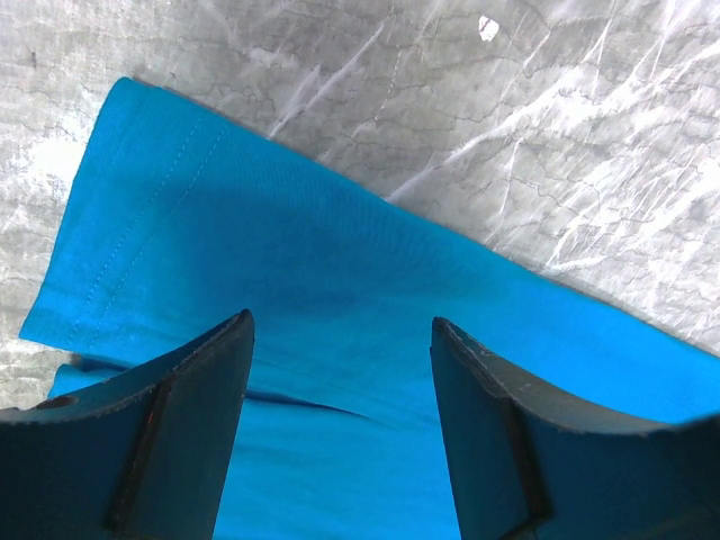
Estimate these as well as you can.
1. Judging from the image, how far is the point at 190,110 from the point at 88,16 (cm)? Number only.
3.2
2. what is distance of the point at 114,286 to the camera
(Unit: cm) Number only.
14.6
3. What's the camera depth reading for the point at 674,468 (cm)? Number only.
4.0
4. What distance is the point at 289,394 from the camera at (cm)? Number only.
18.9
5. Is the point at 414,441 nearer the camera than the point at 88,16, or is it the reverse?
point at 88,16
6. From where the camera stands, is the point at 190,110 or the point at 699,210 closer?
point at 190,110
